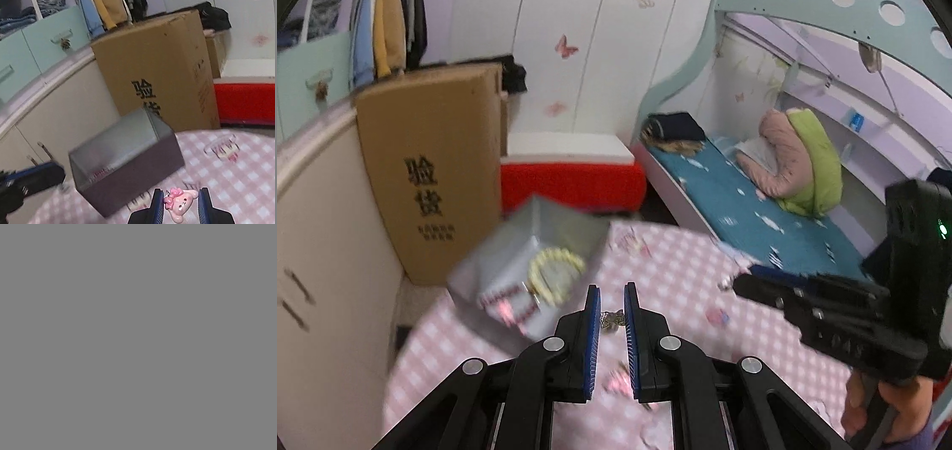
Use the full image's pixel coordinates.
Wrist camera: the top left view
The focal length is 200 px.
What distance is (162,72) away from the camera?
0.83 metres

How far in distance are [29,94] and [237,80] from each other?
3.597 feet

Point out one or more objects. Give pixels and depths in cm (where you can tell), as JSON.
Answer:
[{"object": "tin", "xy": [128, 157]}, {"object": "cardboard box", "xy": [161, 71], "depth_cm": 82.8}, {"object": "cream cabinet", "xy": [43, 120], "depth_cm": 76.5}, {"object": "red bench", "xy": [273, 97], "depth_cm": 96.6}, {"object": "pink bunny charm", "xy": [180, 208], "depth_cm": 10.9}]

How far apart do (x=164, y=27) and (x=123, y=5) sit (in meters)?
0.53

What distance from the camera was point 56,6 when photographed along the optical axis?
0.94 metres

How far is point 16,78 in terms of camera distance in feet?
2.47

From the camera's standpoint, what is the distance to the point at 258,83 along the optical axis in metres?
1.01

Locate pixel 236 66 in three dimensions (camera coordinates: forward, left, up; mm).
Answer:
(1194, -624, 319)

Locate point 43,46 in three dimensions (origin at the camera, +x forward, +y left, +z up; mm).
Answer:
(846, 452, 314)

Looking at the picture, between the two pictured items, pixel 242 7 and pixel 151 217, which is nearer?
pixel 151 217

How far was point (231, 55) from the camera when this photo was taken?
130.8 cm

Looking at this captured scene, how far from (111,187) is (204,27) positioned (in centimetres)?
107.5

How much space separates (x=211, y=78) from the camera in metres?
1.03

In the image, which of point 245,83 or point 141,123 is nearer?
point 141,123

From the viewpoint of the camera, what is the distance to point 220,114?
1219mm

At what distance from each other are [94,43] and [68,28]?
0.617 feet

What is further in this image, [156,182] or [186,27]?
[186,27]

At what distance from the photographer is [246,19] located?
3.627 ft
